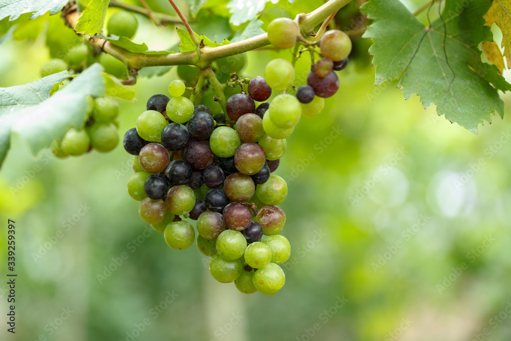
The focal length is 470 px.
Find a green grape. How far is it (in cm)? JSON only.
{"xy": [225, 269], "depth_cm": 25.4}
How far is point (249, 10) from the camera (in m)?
0.319
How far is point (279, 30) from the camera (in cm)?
22.1
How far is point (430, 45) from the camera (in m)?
0.305
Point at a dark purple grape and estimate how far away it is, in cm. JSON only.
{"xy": [323, 84], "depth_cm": 22.3}
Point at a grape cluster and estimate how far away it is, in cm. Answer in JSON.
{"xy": [213, 183], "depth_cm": 25.4}
